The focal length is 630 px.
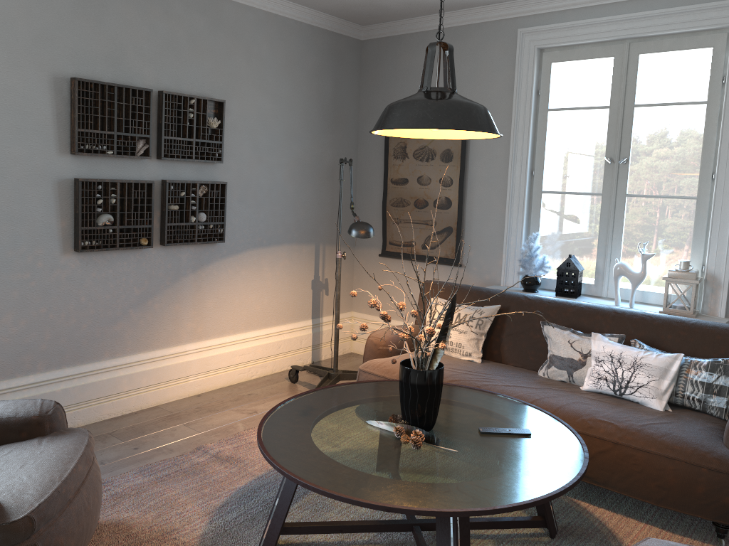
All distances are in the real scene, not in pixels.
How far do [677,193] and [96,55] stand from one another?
3.51 meters

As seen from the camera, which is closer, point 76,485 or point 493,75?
point 76,485

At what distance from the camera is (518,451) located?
2.39 meters

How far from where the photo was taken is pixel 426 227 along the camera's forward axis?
4.94 meters

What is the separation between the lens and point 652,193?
12.9 feet

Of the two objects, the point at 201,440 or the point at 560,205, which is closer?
the point at 201,440

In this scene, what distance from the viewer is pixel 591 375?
10.7ft

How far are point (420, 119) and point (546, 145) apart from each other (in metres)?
2.43

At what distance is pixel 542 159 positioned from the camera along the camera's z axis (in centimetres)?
437

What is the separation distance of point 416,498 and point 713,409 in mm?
1810

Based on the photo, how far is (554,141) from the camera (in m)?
4.31

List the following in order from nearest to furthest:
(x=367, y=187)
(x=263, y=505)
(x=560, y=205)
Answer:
(x=263, y=505)
(x=560, y=205)
(x=367, y=187)

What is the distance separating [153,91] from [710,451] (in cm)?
352

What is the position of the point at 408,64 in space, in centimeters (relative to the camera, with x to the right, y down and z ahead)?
(34, -161, 497)

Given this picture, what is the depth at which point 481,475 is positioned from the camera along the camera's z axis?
7.12 feet

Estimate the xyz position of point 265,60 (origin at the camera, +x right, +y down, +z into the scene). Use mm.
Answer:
(-706, -1481, 4486)

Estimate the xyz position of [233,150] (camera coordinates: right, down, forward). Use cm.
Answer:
(-90, -82, 437)

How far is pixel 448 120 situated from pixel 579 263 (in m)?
2.39

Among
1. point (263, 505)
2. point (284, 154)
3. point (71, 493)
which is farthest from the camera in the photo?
point (284, 154)

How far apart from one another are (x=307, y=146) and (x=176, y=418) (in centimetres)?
225

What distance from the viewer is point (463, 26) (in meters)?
4.63

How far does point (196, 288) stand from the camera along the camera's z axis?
4.26 m
